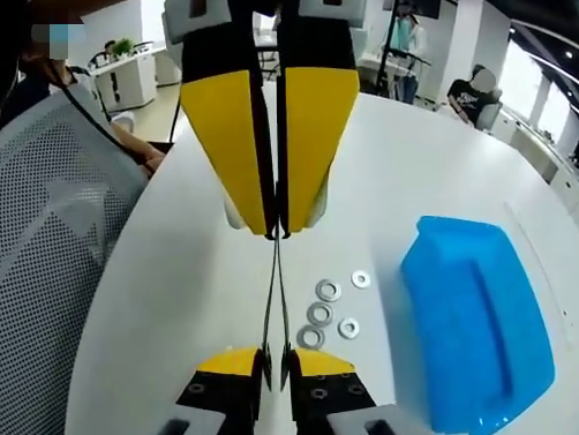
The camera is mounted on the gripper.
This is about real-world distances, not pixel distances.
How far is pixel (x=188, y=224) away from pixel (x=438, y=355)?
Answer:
~234 mm.
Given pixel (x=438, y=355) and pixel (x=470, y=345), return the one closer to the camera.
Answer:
Pixel (x=438, y=355).
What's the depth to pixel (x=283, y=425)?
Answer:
~106 mm.
